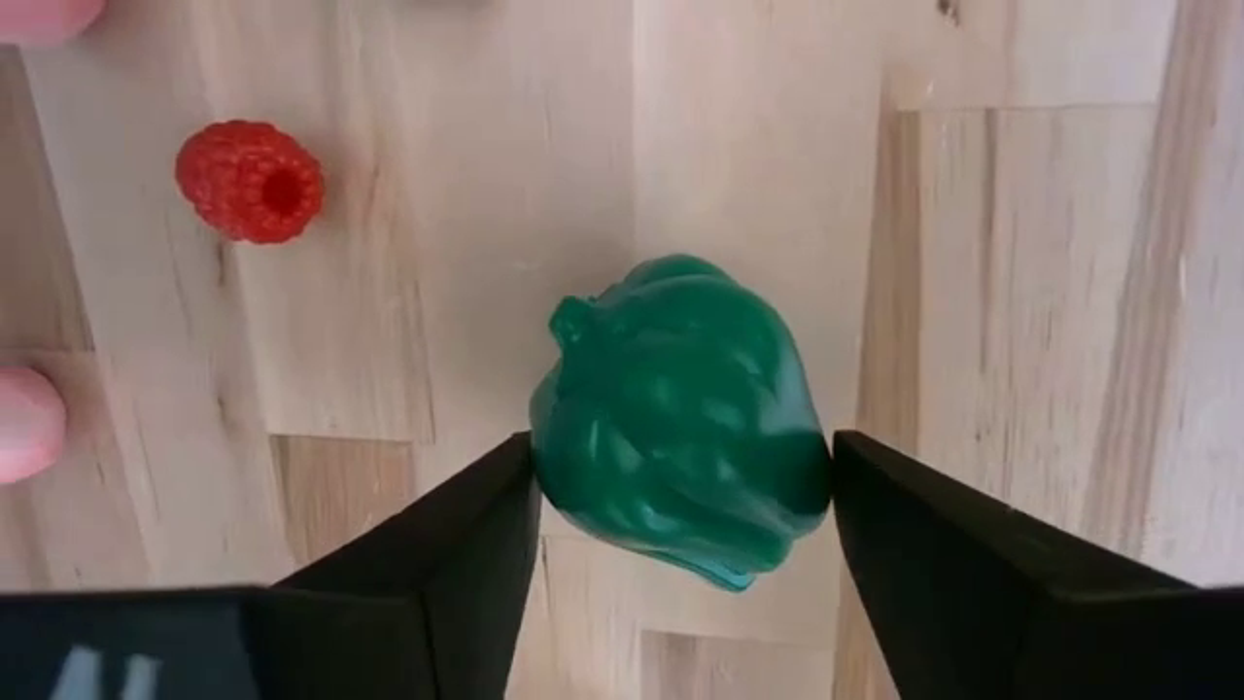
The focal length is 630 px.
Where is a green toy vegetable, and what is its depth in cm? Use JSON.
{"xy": [677, 420], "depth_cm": 8.8}
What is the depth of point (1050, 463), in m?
0.12
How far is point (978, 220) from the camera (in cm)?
11.2
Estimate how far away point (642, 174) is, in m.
0.12
